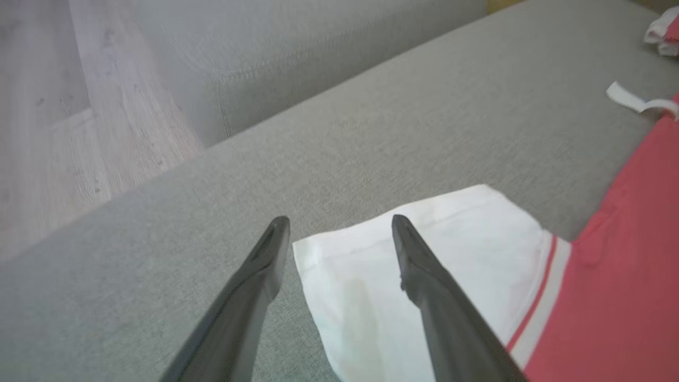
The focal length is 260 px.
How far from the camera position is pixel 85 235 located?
18.3cm

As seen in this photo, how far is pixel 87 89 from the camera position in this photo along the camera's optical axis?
79.7cm

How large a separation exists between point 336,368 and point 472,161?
0.169m

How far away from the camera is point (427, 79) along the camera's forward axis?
0.832 ft

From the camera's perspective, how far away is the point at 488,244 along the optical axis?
6.34 inches

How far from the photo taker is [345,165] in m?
0.200

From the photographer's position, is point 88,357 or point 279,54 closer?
point 88,357

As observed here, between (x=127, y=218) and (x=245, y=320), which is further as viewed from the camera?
(x=127, y=218)

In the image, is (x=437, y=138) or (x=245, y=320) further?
(x=437, y=138)

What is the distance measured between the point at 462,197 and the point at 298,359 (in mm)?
144

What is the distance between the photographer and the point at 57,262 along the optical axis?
172 mm

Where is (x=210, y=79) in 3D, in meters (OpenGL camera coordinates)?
(-0.161, 0.155, -0.320)

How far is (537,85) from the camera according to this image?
245 mm

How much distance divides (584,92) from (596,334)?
0.232 metres

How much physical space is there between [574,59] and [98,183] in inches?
37.89

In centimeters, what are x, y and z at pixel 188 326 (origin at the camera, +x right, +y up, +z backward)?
(-8.6, -7.0, -14.5)

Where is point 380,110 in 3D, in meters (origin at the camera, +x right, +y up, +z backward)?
(0.037, 0.083, -0.232)

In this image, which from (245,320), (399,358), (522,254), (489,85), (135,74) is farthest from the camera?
(135,74)

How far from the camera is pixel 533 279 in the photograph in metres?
0.150

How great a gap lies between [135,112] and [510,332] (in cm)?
100.2

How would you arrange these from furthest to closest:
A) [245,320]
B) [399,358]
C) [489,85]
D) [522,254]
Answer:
[489,85] → [522,254] → [399,358] → [245,320]

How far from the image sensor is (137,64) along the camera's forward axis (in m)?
0.857

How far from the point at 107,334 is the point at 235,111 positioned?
275mm
